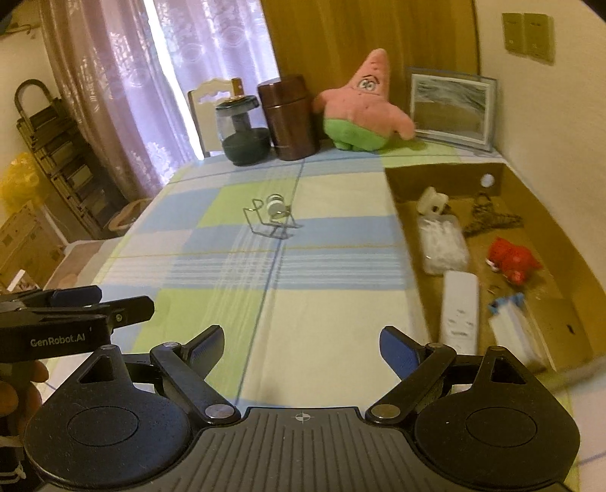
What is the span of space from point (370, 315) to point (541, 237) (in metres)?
0.263

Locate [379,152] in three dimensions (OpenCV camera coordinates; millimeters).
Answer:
(170, -238, 571)

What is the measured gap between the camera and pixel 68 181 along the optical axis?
59.37 inches

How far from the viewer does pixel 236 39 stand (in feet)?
3.731

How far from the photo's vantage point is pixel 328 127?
1.889ft

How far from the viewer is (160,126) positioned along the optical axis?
1505mm

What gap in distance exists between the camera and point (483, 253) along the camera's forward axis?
31.7 centimetres

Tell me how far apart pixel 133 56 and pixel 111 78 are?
0.230 meters

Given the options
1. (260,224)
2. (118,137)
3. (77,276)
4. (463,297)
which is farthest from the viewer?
(118,137)

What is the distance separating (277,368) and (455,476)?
257 mm

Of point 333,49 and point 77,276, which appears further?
point 77,276

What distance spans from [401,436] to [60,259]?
1750 mm

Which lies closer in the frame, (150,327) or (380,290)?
(380,290)

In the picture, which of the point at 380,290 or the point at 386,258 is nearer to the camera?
the point at 380,290

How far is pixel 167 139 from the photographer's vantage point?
157.4 centimetres

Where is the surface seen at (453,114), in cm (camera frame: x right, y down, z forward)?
(33.6, -32.7, 50.4)

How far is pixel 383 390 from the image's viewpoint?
235 mm

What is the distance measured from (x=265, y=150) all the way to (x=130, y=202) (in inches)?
74.50

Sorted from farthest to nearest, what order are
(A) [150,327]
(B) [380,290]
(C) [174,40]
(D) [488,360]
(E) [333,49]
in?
(C) [174,40], (E) [333,49], (A) [150,327], (B) [380,290], (D) [488,360]

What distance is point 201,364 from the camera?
0.326 ft

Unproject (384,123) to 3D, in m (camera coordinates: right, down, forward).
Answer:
(0.170, -0.284, 0.520)

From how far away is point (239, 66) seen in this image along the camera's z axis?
1.247 meters

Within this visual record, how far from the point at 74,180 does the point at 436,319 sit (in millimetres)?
2371
